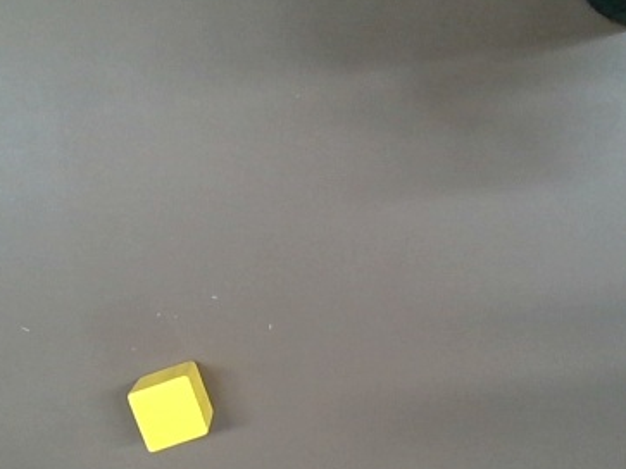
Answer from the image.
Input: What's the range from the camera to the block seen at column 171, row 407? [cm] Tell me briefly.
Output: Looks like 48.0 centimeters.
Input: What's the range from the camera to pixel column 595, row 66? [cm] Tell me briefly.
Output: Looks like 54.7 centimeters.
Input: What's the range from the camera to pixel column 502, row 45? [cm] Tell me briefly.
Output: Looks like 54.1 centimeters.
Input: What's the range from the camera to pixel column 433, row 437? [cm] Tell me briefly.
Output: Looks like 55.4 centimeters.
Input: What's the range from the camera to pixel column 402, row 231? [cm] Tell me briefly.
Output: Looks like 54.4 centimeters.
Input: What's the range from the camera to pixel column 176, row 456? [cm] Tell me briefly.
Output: Looks like 54.2 centimeters.
